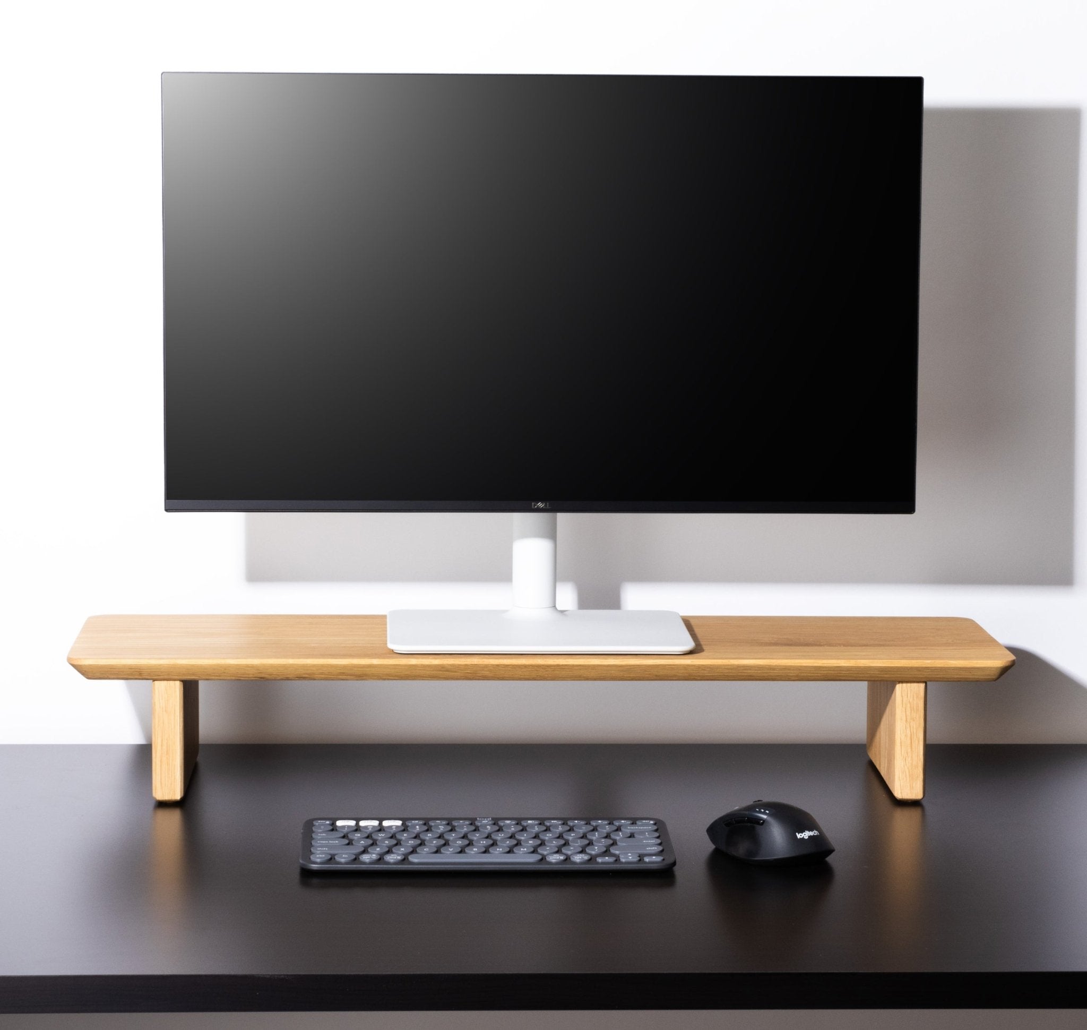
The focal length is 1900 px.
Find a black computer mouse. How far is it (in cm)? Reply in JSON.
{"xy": [770, 834], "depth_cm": 142.4}
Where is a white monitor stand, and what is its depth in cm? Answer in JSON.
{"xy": [536, 616], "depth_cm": 162.4}
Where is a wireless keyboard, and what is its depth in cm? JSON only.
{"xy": [486, 843], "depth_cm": 142.0}
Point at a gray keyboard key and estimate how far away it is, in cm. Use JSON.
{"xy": [473, 859], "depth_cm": 139.8}
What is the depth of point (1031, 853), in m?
1.458
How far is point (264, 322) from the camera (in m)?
1.556
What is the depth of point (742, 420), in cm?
157.0
